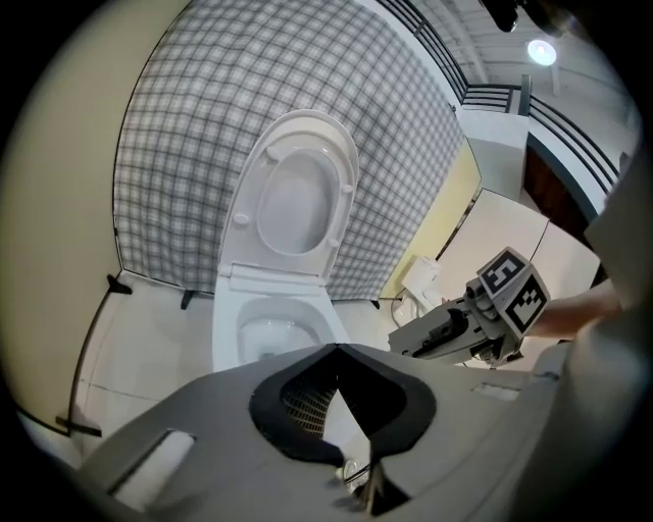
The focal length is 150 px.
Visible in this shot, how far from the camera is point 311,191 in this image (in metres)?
0.475

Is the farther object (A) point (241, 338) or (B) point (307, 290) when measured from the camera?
(B) point (307, 290)

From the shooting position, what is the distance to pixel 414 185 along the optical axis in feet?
2.898

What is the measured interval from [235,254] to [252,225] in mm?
99

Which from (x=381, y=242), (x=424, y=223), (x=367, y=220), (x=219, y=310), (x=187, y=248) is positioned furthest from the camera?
(x=424, y=223)

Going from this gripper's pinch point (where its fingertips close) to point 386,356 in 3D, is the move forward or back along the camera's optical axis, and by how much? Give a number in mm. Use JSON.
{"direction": "back", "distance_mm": 30}

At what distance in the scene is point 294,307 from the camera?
1.607ft

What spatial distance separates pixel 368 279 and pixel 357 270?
7.18 inches

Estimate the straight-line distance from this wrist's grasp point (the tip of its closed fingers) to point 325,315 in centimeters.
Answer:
37.9

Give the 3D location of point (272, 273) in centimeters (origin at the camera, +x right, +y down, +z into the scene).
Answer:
(-17.6, 4.1, 47.3)

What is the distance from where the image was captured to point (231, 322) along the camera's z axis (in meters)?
0.306

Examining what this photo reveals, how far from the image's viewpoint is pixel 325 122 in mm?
379

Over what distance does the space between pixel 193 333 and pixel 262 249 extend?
1.939 feet

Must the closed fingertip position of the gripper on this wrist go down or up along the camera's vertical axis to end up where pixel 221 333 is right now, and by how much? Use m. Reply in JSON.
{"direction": "down", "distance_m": 0.101}

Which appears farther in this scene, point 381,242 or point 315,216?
point 381,242

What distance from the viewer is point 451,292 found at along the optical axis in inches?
55.75

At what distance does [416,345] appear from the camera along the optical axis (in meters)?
0.177

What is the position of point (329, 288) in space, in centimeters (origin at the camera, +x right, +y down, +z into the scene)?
(0.5, 19.3, 108.3)

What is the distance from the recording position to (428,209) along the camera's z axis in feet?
3.491

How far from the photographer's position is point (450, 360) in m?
0.142

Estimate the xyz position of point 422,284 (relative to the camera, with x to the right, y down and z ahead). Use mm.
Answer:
(797, 204, 1177)

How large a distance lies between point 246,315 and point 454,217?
6.049 ft

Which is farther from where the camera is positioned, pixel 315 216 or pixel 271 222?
pixel 315 216

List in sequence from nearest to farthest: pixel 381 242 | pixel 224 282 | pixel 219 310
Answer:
pixel 219 310
pixel 224 282
pixel 381 242

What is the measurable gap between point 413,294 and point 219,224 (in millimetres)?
1423

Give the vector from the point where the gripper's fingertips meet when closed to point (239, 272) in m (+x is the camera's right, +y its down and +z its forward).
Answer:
(-0.264, -0.019, 0.299)

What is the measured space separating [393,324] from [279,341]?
114.0 centimetres
